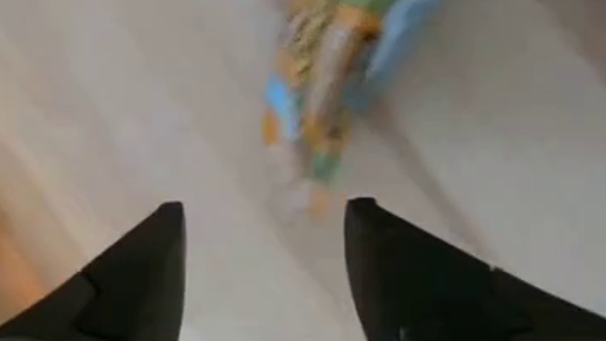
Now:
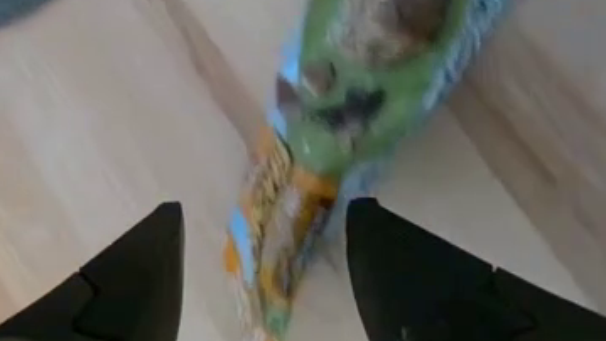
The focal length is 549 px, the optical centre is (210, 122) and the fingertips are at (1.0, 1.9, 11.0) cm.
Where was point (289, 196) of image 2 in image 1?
[332, 34]
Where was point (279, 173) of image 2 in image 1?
[318, 18]
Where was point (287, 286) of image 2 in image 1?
[335, 126]
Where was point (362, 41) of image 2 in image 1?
out of view
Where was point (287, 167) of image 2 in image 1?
[328, 8]
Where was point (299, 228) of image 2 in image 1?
[345, 64]
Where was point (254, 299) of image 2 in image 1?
[296, 153]
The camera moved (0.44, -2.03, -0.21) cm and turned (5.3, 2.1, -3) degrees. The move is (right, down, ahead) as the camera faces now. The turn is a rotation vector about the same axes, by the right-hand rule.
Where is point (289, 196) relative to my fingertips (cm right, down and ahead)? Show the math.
Same point in image 1: (332, 34)
Lens distortion: small
With the camera's turn undone = (332, 34) rotated by (-5.3, -2.1, 3) degrees = (313, 92)
Parallax in y = 92 - 196 = -104 px
Pixels from centre = 92 - 122 = -30 px
Depth = (focal length × move down - pixels from centre × move ahead) / parallax = (549 × (-2.03) - (-30) × (-0.21)) / (-104) = (-1114.47 - 6.3) / (-104) = -1120.77 / (-104) = 10.8 cm
Right of the camera = (x - centre x) × depth / focal length = (289 - 210) × 10.8 / 549 = 1.6 cm
Down from the camera = (y - centre y) × depth / focal length = (196 - 122) × 10.8 / 549 = 1.5 cm
Offset = (right, down, depth) - fingertips = (1.6, 1.5, 10.8) - (1.0, 1.9, 11.0) = (0.6, -0.4, -0.2) cm
Would the fingertips close on that exact spot? yes
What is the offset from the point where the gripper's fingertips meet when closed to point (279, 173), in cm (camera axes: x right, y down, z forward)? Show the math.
Same point in image 1: (318, 18)
Lens distortion: small
With the camera's turn undone = (318, 18) rotated by (-5.3, -2.1, 3) degrees = (300, 75)
Parallax in y = 75 - 173 = -98 px
Pixels from centre = 75 - 122 = -47 px
Depth = (focal length × move down - pixels from centre × move ahead) / parallax = (549 × (-2.03) - (-47) × (-0.21)) / (-98) = (-1114.47 - 9.87) / (-98) = -1124.34 / (-98) = 11.5 cm
Right of the camera = (x - centre x) × depth / focal length = (279 - 210) × 11.5 / 549 = 1.4 cm
Down from the camera = (y - centre y) × depth / focal length = (173 - 122) × 11.5 / 549 = 1.1 cm
Offset = (right, down, depth) - fingertips = (1.4, 1.1, 11.5) - (1.0, 1.9, 11.0) = (0.4, -0.8, 0.5) cm
Would the fingertips close on that exact spot? maybe
